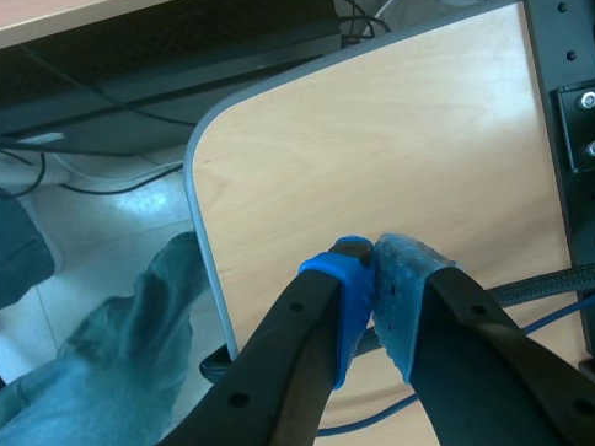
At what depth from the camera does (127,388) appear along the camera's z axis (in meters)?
0.60

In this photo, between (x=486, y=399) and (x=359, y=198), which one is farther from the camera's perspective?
(x=359, y=198)

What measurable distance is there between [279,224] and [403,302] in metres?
0.22

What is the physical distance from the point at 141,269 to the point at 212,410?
1.12 meters

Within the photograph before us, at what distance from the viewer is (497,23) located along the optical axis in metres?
0.30

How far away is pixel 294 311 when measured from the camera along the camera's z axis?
93 mm

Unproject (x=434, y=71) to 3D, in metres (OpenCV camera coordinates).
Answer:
(0.089, -0.098, 0.311)

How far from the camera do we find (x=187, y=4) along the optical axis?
48.3cm

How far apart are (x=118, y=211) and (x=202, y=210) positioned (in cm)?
85.6

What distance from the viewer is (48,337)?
1164 millimetres

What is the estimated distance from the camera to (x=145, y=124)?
2.321 feet

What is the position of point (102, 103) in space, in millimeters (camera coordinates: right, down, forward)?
(-216, -132, 556)

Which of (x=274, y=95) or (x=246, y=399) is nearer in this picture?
(x=246, y=399)

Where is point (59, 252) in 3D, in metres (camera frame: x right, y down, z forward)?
(-0.545, 0.069, 1.141)

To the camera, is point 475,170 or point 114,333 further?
point 114,333

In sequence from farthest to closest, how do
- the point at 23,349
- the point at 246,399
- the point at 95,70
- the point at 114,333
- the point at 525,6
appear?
the point at 23,349, the point at 114,333, the point at 95,70, the point at 525,6, the point at 246,399

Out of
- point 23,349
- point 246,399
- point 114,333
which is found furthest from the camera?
point 23,349

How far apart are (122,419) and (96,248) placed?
632 millimetres

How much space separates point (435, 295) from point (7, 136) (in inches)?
26.28

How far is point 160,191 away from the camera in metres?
1.11

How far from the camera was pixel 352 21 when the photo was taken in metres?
1.01

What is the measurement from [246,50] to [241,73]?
0.185ft

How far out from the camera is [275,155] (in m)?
0.33
